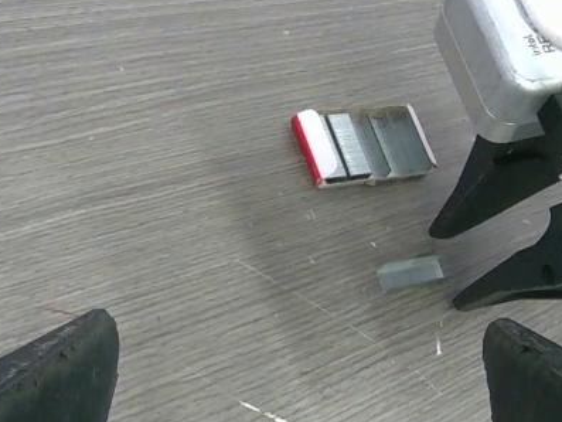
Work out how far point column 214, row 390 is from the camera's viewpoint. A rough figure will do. 24 cm
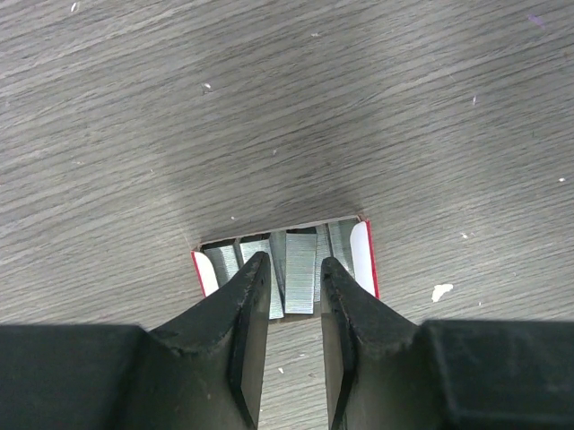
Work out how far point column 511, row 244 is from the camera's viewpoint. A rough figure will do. 16 cm
